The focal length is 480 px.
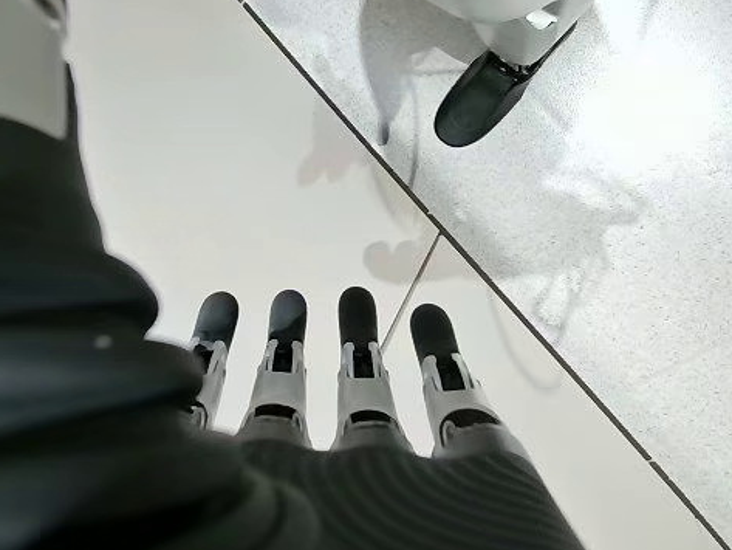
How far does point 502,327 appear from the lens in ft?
1.601

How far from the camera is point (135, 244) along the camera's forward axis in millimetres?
206

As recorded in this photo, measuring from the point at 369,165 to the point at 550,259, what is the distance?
0.805 ft

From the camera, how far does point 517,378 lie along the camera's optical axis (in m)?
0.446

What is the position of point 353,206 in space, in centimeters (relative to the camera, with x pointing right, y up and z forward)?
(-1.0, 5.7, 40.2)

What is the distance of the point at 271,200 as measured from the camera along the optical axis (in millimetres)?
313

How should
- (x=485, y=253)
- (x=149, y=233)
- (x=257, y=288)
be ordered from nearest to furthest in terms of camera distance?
1. (x=149, y=233)
2. (x=257, y=288)
3. (x=485, y=253)

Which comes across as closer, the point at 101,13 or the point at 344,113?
the point at 101,13

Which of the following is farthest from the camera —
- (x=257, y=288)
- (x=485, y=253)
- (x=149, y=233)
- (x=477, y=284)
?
(x=485, y=253)

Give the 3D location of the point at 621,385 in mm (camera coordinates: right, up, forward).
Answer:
(284, -118, 629)

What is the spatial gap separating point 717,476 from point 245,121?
0.648 metres

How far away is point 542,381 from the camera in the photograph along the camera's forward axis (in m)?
0.486

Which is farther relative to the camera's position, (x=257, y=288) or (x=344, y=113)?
(x=344, y=113)

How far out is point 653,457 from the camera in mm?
655

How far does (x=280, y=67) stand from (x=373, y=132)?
158 mm

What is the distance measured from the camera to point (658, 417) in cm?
63.4

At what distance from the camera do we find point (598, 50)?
1.672 ft

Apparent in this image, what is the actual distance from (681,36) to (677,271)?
0.775 ft

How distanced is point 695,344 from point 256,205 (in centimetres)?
52.0

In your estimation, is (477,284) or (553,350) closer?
(477,284)

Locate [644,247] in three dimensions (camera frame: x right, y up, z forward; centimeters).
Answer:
(29.0, 3.5, 56.7)

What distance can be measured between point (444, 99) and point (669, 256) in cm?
28.3

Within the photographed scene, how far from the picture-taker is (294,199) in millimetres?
336
